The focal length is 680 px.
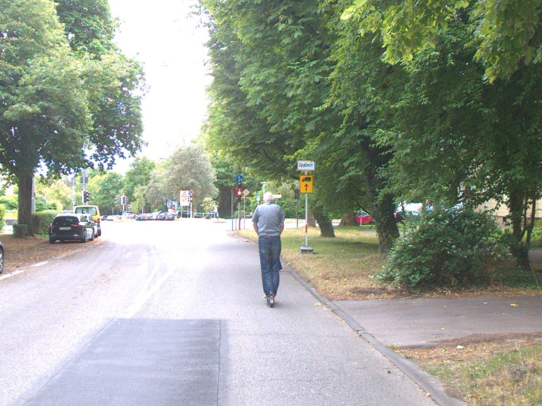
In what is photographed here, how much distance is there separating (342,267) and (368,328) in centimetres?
688

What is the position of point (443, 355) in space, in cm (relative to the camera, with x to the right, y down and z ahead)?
(196, 166, 779)

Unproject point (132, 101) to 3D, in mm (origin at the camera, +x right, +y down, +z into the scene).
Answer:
(-6709, -4702, 32484)

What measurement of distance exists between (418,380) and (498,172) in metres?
7.85

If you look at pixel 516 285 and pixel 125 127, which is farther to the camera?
pixel 125 127

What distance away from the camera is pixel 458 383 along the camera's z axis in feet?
19.2

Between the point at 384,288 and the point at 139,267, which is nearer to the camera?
the point at 384,288

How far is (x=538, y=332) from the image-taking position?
8694 mm

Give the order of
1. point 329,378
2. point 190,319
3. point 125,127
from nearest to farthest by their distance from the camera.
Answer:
1. point 329,378
2. point 190,319
3. point 125,127

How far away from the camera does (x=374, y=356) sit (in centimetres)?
754

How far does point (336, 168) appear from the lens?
23.5 m

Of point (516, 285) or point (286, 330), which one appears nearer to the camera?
point (286, 330)

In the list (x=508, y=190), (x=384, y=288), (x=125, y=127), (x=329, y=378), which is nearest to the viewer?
(x=329, y=378)

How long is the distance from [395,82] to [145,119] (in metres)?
21.8

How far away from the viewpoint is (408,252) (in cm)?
1256

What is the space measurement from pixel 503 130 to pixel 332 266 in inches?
218

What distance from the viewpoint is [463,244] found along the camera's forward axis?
1263 centimetres

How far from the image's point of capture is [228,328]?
30.2 ft

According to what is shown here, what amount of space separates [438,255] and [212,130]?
34.4 metres

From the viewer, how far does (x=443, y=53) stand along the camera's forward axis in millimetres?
12357

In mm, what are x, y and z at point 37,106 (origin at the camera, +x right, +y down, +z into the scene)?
(-7413, -2938, 21123)

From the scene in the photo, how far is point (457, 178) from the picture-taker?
13984mm

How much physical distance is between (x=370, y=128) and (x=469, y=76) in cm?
410
